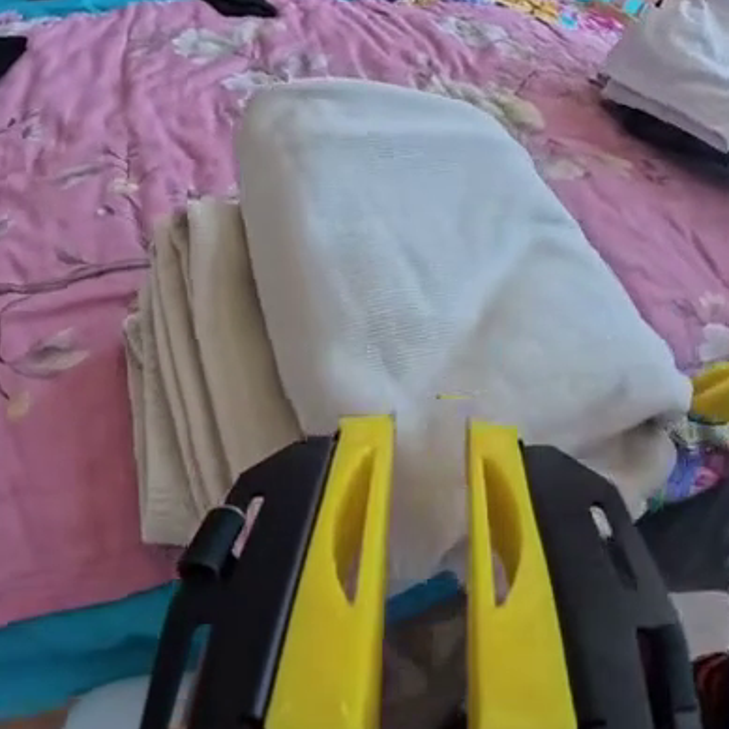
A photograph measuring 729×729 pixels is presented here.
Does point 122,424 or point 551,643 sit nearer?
point 551,643

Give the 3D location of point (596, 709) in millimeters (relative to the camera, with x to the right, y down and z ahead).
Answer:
(29, 45, 55)

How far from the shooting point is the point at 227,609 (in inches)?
2.92

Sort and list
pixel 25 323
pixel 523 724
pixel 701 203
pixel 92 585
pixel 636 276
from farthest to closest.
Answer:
1. pixel 701 203
2. pixel 636 276
3. pixel 25 323
4. pixel 92 585
5. pixel 523 724

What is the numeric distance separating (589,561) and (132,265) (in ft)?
1.245

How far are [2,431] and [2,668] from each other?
149 mm

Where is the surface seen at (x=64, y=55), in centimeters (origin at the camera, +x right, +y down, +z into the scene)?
(-38.3, -39.0, 55.2)

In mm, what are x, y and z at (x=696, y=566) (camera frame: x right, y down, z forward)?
(396, 239, 522)

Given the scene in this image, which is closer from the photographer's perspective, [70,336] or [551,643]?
[551,643]

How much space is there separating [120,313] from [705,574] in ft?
2.172

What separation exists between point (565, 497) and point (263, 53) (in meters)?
0.679

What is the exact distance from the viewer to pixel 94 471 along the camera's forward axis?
296 mm

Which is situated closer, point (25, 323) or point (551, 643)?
point (551, 643)

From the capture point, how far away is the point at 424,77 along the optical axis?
625mm

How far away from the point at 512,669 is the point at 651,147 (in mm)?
762

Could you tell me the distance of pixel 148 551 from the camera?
28.5 cm

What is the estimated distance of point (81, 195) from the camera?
0.410 metres

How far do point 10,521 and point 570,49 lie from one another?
976mm

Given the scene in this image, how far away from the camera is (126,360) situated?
33.1 cm

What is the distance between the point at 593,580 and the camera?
0.242ft

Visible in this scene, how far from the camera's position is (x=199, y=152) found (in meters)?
0.466

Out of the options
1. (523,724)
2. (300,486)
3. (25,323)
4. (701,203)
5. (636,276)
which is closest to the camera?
(523,724)

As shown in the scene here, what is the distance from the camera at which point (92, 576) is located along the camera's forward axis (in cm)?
27.4
